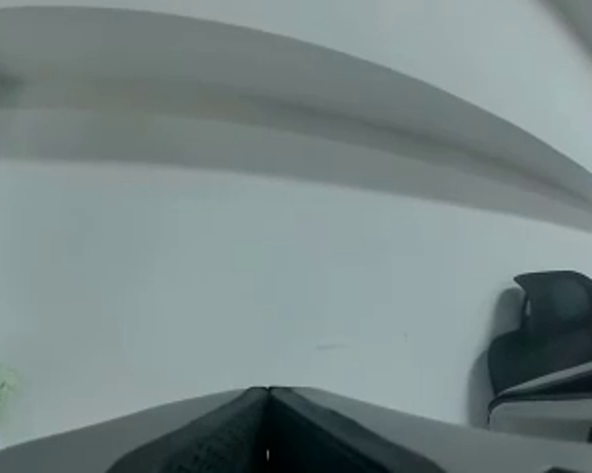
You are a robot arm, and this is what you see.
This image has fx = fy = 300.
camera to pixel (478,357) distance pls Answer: 63.9 cm
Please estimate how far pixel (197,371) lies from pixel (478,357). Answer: 62.8 cm
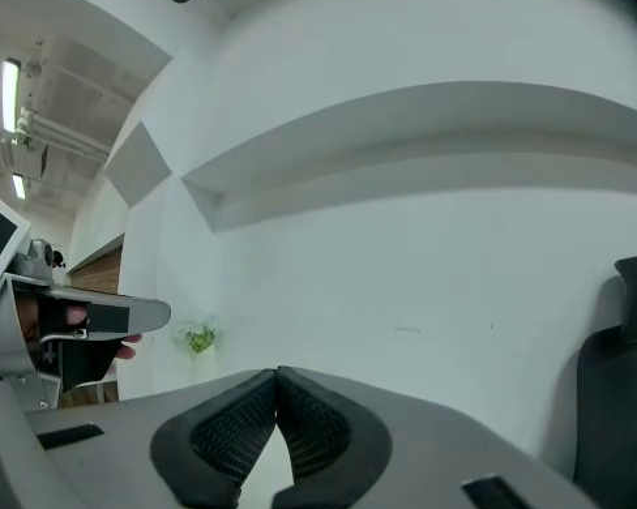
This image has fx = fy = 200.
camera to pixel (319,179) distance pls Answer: 52.3 cm
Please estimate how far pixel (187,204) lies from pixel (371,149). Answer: 56.1 cm
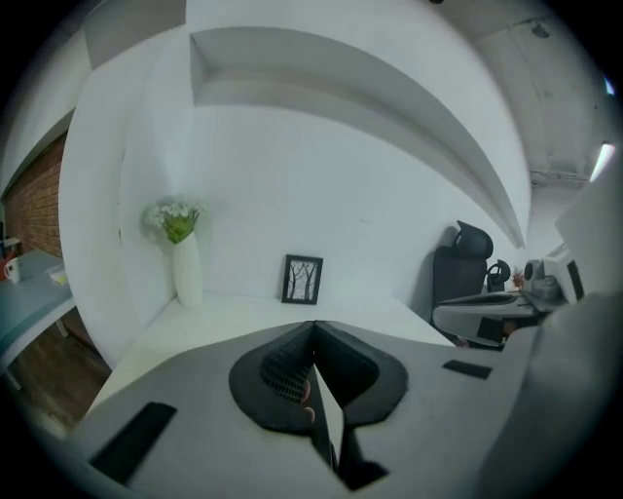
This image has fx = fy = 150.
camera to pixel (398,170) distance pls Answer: 44.6 cm
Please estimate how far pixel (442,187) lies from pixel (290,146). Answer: 67.6 cm
